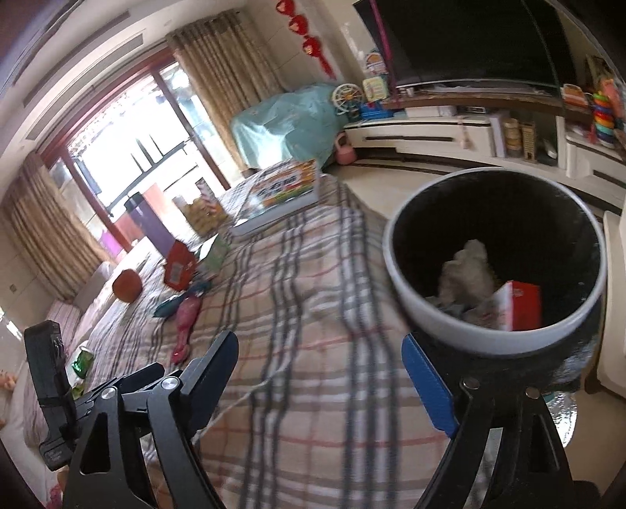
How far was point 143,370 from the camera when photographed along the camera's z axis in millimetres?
199

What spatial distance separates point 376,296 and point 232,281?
0.671ft

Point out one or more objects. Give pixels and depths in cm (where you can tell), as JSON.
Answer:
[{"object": "green wrapper", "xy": [82, 360]}, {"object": "red box", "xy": [522, 305], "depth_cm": 12.0}, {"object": "white bin", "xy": [394, 266], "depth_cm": 17.2}]

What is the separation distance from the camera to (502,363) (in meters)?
0.104

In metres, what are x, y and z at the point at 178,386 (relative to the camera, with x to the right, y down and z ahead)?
(-0.048, 0.041, 0.066)

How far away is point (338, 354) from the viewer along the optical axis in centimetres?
16.8

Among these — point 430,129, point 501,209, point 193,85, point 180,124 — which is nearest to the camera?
point 501,209

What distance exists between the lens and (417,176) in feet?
4.237

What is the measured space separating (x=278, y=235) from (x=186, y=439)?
29.0 centimetres

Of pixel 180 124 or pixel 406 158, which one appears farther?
pixel 180 124

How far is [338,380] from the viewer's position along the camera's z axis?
151mm

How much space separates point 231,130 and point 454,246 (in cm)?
256.7

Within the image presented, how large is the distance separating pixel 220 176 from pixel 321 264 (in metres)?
2.670

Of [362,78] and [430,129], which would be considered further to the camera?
[362,78]

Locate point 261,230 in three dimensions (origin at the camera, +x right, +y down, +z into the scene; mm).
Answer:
(-92, -61, 377)

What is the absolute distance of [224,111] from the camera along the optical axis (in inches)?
78.54

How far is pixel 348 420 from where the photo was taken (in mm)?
126

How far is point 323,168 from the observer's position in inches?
75.16
